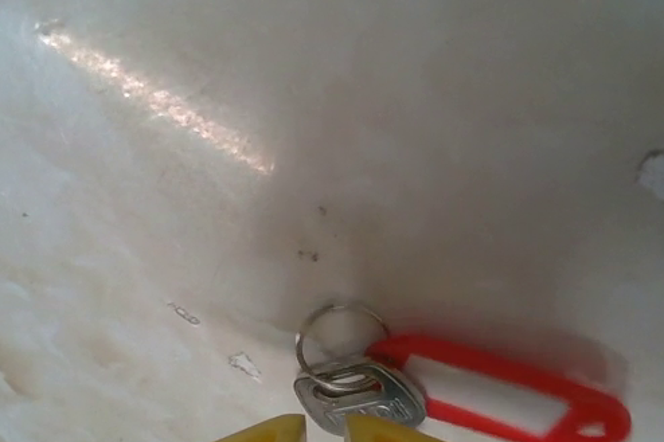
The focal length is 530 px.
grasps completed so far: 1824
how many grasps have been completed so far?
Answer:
1824 grasps have been completed so far.
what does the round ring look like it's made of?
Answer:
shiny metal
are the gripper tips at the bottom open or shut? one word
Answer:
open
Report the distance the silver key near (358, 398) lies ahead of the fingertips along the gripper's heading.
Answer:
1.2 cm
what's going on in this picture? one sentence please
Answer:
a silver key on a ring with a red tag lies on a pale, marked surface, just in front of two yellow gripper tips.
